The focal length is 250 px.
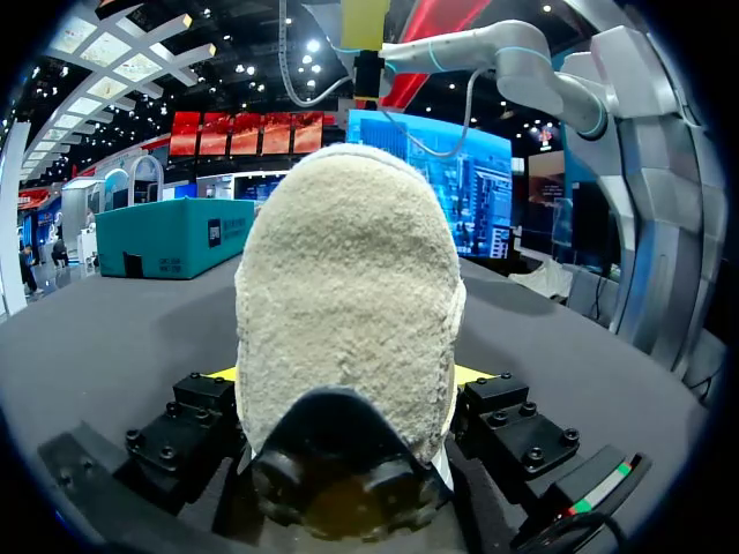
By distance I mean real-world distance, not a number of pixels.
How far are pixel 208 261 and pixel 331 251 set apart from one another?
0.455 metres

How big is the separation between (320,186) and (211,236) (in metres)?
0.462

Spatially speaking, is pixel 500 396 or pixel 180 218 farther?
pixel 180 218

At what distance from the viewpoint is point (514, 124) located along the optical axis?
3702 millimetres

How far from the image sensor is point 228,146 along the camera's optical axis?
427.3 centimetres

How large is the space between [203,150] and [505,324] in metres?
6.146

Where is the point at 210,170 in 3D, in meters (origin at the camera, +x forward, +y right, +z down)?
(4.319, -3.373, -2.372)

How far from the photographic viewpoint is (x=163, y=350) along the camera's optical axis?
6.03 inches

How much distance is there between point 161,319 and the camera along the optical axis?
0.667 feet

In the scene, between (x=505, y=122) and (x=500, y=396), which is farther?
(x=505, y=122)

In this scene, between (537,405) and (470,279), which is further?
(470,279)

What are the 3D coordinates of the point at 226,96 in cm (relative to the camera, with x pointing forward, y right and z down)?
(374.1, -304.2, -406.0)

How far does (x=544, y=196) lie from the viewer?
3661 mm

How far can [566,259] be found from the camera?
165.5 cm

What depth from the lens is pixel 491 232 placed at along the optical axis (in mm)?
2438

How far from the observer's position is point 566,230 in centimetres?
163.0

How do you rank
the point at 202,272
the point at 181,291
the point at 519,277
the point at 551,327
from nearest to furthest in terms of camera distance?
the point at 551,327 < the point at 181,291 < the point at 202,272 < the point at 519,277

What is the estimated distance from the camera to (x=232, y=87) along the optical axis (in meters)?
3.474

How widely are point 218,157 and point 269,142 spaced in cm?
122.0

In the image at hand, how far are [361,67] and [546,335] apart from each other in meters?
0.325

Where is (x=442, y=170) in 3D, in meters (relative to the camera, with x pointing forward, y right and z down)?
(2.195, 0.809, -1.066)

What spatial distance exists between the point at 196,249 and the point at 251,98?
5.816 meters

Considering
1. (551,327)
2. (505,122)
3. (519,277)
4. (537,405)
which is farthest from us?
(505,122)
